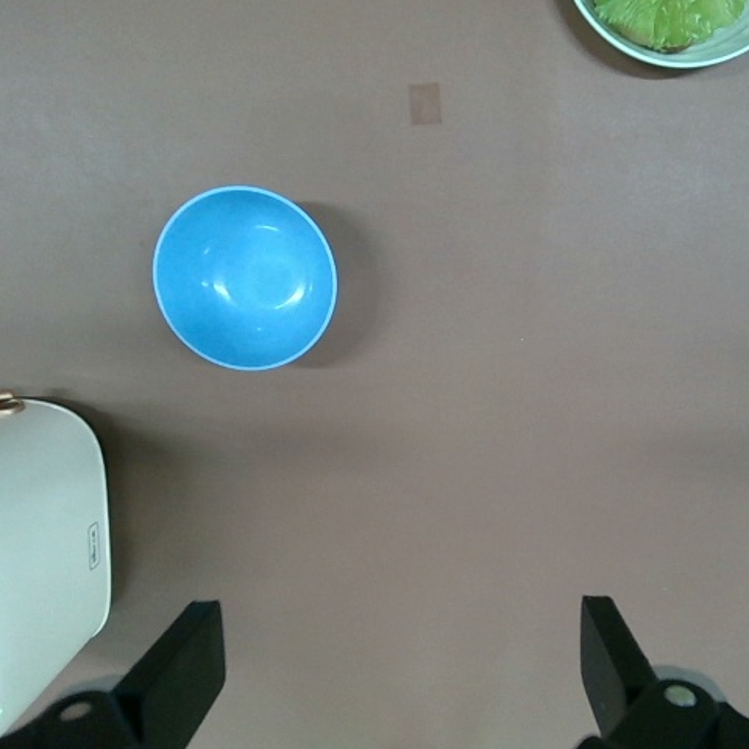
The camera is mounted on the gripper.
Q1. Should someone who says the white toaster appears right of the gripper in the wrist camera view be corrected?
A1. Yes.

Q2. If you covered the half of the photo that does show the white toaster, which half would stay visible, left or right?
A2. Right.

